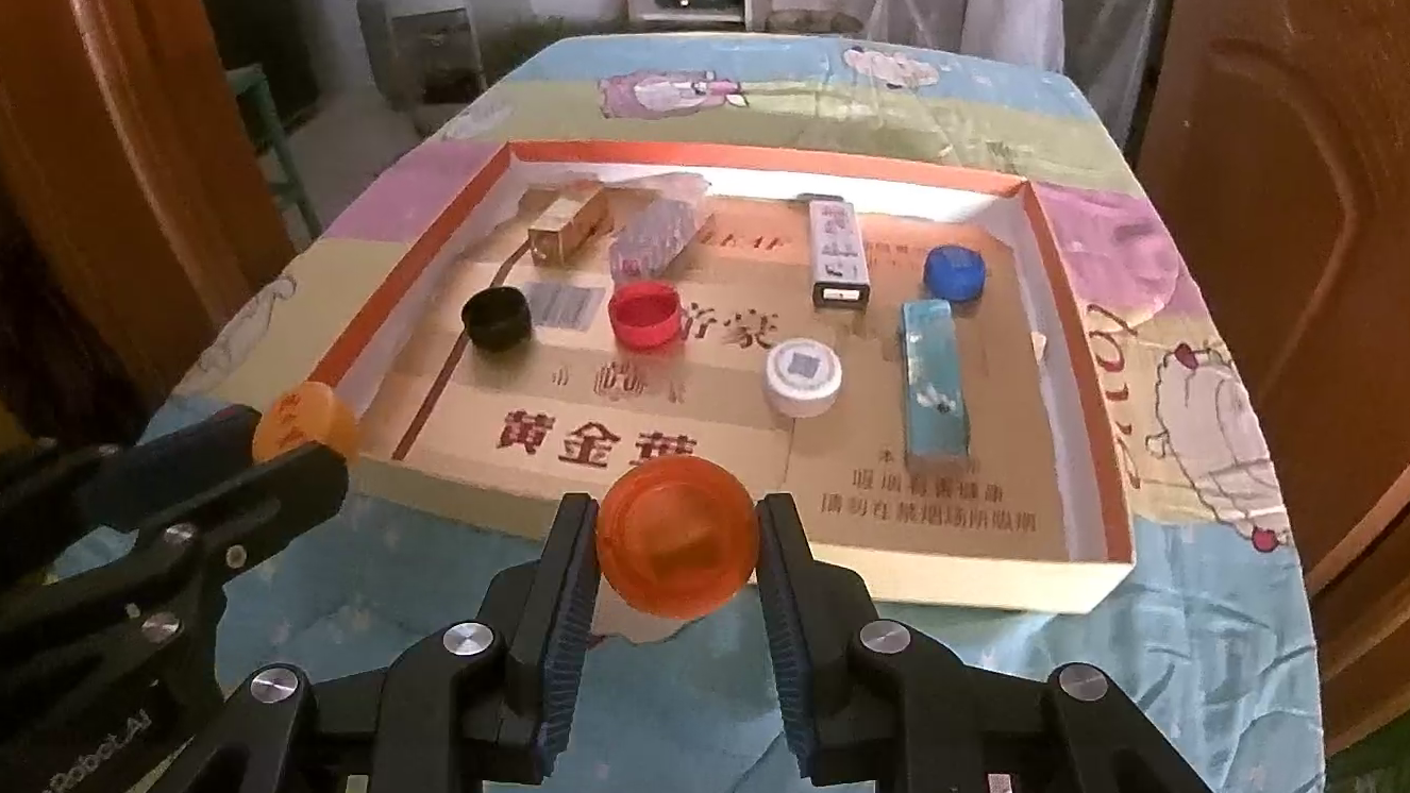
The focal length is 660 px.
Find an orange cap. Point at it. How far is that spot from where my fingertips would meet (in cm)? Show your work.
Where the fingertips would meet: pixel (688, 523), depth ~ 12.9 cm
Orange cap: pixel (680, 528), depth ~ 11.5 cm
Ahead = object depth - fingertip depth = 11.5 - 12.9 = -1.4 cm
Right of the fingertips ~ -0.2 cm
Down from the fingertips ~ -0.3 cm
Straight-line distance = sqrt(ahead**2 + right**2 + down**2) = sqrt((-1.4)**2 + (-0.2)**2 + (-0.3)**2) = 1.4 cm
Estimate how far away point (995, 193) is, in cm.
31.5
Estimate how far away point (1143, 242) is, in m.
0.318
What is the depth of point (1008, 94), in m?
0.485
